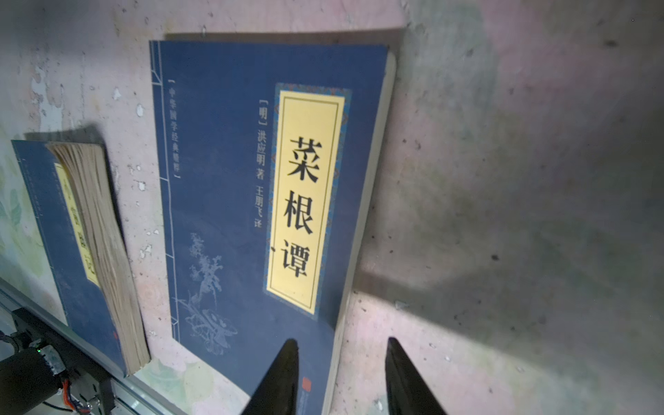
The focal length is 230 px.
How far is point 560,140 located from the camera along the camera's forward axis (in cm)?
7.8

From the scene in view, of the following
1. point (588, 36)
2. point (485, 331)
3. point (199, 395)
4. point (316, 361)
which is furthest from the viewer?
point (199, 395)

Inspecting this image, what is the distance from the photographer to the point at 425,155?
0.094 m

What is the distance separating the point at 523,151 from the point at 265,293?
126mm

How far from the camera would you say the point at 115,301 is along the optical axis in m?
0.186

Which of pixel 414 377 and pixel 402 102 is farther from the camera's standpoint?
pixel 402 102

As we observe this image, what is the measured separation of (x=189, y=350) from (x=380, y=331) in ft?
0.484

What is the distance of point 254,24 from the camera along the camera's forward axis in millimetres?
108

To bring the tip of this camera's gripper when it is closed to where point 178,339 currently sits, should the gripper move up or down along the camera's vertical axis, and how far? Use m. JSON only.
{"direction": "down", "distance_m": 0.036}

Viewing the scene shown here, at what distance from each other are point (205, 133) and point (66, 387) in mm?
369

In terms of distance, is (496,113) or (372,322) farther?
(372,322)

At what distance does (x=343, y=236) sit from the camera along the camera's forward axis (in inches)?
3.86

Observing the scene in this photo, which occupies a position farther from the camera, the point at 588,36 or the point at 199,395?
the point at 199,395

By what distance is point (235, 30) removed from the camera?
0.369 ft

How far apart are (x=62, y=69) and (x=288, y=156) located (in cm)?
20.5

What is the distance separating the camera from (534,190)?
0.273 ft

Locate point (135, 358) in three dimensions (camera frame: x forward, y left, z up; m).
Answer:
(0.204, 0.177, -0.115)

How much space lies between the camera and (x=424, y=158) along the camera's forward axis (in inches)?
3.71

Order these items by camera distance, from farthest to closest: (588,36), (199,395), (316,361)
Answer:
(199,395), (316,361), (588,36)

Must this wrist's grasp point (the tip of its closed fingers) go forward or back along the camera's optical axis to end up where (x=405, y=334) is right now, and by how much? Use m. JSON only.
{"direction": "forward", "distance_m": 0.021}

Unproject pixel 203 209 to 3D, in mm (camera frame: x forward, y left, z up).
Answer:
(131, 75, 4)

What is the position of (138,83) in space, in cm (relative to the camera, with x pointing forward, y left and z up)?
(14.4, 12.3, 7.7)

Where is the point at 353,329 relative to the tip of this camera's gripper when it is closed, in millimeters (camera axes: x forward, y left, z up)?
(31, -10, -6)

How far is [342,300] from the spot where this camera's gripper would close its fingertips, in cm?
2.0

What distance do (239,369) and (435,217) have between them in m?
0.149

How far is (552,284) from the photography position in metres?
0.088

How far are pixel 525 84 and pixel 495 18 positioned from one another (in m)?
0.022
